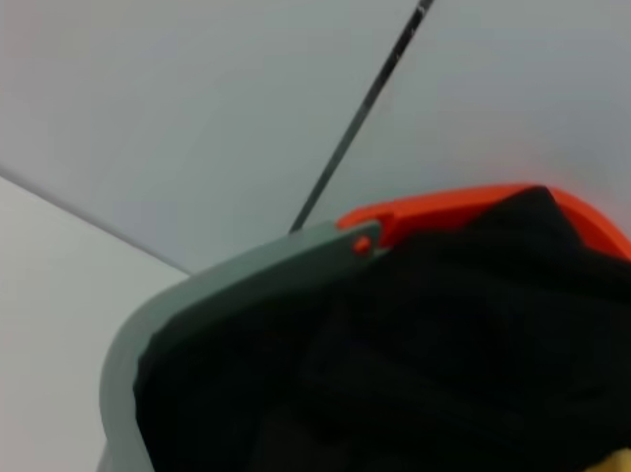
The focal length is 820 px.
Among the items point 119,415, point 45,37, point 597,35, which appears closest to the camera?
point 119,415

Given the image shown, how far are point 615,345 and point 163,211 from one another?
11.56 inches

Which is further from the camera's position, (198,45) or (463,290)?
(198,45)

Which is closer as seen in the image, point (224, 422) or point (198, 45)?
point (224, 422)

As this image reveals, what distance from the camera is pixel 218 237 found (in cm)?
49.6

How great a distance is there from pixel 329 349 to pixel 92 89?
0.729ft

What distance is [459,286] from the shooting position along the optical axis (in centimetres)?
30.7

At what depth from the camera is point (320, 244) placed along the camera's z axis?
1.040 ft

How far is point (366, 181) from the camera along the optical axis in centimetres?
42.8

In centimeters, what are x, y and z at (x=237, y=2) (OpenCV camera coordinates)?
(-3.5, -10.5, 37.8)

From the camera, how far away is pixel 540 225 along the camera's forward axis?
1.147 ft

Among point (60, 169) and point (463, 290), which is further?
point (60, 169)

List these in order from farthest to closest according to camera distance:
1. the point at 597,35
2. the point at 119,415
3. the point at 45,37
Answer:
1. the point at 45,37
2. the point at 597,35
3. the point at 119,415

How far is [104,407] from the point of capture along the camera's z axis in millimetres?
255

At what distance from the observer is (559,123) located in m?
0.37

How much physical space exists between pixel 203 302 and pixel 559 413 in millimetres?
128

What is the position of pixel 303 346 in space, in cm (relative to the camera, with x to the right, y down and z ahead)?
(-0.5, 4.3, 31.9)

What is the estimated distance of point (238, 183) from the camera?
0.46m

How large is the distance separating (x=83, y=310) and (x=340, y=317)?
21.1 centimetres

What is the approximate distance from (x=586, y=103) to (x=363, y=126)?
10.6 centimetres

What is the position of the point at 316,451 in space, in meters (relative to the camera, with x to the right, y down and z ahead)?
(0.000, 0.069, 0.260)

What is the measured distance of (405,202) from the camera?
1.145 feet

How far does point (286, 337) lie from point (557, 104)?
159 mm
